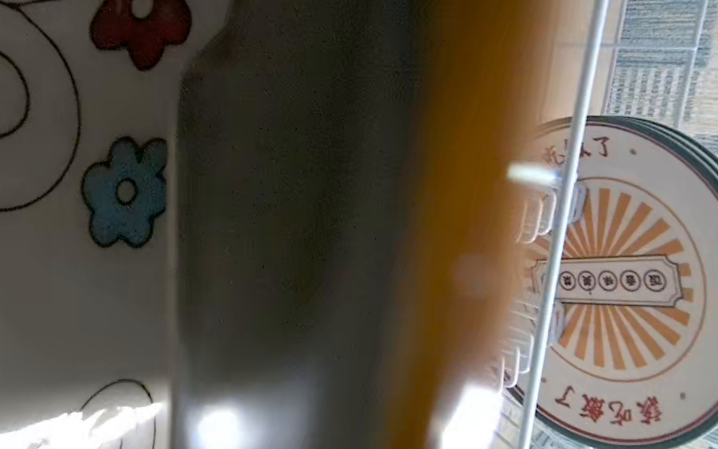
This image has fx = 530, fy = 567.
**Question:** Tell me: point x=604, y=72 or point x=58, y=103, which is nearer the camera?
**Answer:** point x=58, y=103

**Question:** Depth to point x=592, y=227, please. I need it in cm. Digits only.
**Answer:** 40.3

**Question:** Distance from point x=58, y=103 to point x=151, y=208, in cm? Digits only.
**Answer:** 4.9

**Question:** Say the depth of point x=151, y=208. I need it in cm. Digits only.
**Answer:** 17.7

**Question:** Could you check which is nearer to the camera, point x=132, y=254 or point x=618, y=48?
**Answer:** point x=132, y=254

**Question:** What is the distance between the camera and point x=641, y=320, in cm? Digits only.
**Answer:** 38.4

